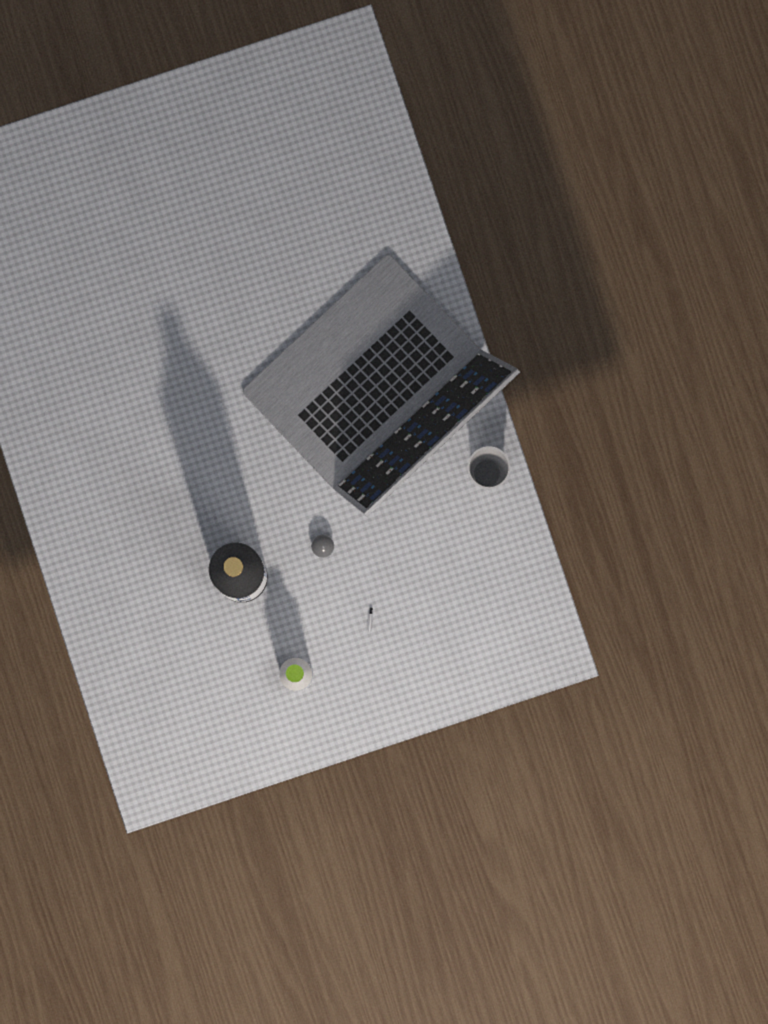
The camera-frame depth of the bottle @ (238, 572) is 16.2 feet.
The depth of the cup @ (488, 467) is 17.3 feet.
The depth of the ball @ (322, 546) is 17.1 feet.
